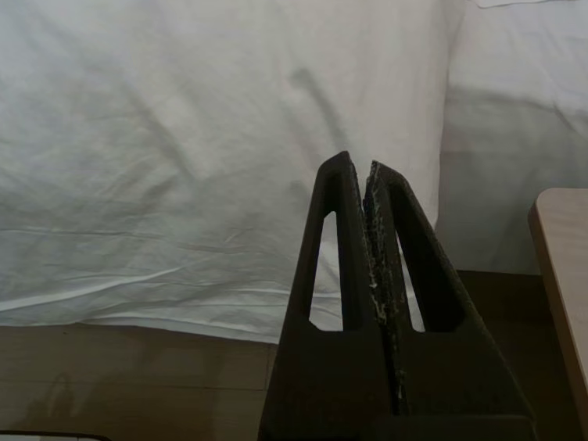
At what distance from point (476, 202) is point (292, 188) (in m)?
0.188

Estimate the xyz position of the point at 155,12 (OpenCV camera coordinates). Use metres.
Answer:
(-0.082, -0.124, 0.303)

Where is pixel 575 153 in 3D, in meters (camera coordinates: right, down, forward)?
(0.219, -0.052, 0.377)

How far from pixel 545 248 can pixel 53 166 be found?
32.8cm

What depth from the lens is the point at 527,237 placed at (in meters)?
0.456

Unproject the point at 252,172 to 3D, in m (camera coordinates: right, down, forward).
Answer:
(-0.025, -0.030, 0.318)

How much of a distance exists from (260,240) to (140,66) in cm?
13.4

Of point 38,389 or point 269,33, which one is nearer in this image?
point 269,33

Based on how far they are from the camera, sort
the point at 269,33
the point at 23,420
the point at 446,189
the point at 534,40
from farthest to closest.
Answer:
the point at 23,420 > the point at 446,189 > the point at 534,40 > the point at 269,33

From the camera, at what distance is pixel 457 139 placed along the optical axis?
1.256 feet

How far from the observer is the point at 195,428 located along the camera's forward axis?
0.743 meters

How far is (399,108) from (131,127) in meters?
0.167

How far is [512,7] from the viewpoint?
371 mm

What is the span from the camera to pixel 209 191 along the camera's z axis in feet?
1.079

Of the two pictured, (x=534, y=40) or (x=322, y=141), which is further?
(x=534, y=40)

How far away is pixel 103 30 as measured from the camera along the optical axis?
306mm

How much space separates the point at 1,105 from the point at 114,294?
0.157 meters

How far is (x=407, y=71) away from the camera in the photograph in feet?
1.010

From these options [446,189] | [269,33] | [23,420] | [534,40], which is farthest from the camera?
[23,420]

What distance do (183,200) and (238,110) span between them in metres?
0.073

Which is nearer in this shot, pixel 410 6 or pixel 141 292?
pixel 410 6

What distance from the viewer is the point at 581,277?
0.314 metres

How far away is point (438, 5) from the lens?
1.031ft
